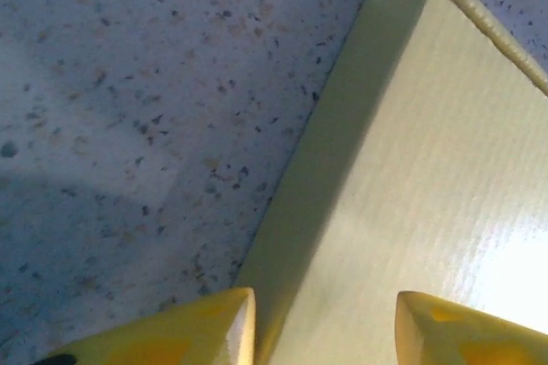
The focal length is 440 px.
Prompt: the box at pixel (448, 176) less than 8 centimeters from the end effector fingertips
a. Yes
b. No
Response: a. Yes

